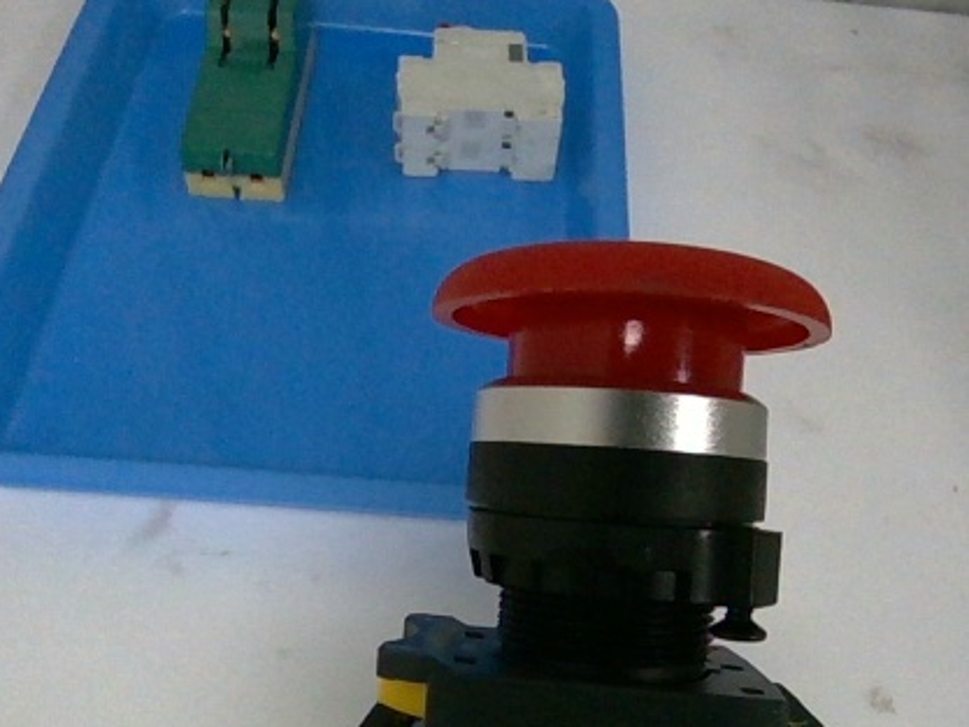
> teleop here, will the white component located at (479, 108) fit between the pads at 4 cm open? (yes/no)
no
